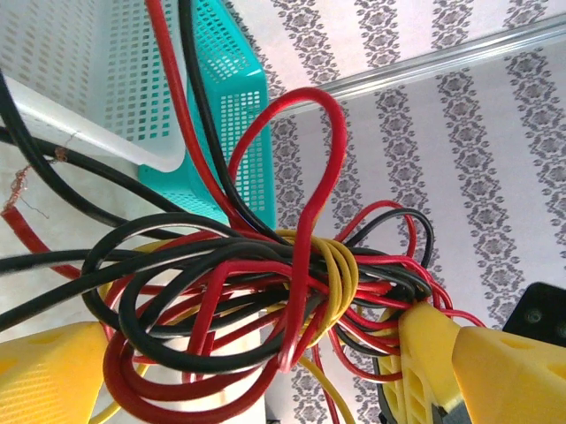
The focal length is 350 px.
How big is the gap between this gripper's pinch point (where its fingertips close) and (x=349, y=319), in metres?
0.066

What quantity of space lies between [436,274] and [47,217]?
657 millimetres

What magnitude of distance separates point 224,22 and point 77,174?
0.365m

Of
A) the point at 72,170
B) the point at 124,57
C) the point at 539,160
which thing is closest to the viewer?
the point at 72,170

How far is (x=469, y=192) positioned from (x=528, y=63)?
29.4 centimetres

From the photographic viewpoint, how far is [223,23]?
0.574 meters

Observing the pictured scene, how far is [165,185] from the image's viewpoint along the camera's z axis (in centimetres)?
42.6

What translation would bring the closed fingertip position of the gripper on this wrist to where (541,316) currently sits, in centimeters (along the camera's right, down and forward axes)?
(14.1, 2.0, 9.0)

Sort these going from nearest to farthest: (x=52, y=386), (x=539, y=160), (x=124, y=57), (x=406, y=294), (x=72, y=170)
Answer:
(x=52, y=386)
(x=406, y=294)
(x=72, y=170)
(x=124, y=57)
(x=539, y=160)

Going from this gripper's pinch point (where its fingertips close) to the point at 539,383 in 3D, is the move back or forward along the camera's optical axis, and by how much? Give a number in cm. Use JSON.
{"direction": "back", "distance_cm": 2.9}

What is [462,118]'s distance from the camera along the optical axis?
0.733 meters

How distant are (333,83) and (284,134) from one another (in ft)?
0.560

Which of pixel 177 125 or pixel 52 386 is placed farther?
pixel 177 125

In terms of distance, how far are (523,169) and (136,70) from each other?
70.1 cm

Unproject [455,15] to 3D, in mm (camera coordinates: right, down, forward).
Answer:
(344, -384, 662)

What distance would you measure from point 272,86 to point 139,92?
1.601 feet

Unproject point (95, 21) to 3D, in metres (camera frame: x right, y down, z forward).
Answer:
(-0.221, -0.237, 0.420)

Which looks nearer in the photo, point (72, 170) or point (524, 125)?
point (72, 170)

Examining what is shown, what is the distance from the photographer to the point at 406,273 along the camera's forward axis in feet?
0.474

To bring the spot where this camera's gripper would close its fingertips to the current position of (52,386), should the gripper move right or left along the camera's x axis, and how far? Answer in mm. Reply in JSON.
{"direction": "left", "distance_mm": 49}

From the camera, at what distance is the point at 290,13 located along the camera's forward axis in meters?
0.634

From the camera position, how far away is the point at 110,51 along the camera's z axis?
1.371ft

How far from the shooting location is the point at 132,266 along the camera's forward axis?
97 mm

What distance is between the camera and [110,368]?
0.292 ft

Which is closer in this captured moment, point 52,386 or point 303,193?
point 52,386

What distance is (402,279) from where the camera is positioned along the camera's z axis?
144 millimetres

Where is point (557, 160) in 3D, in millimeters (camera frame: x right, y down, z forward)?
(532, -104, 652)
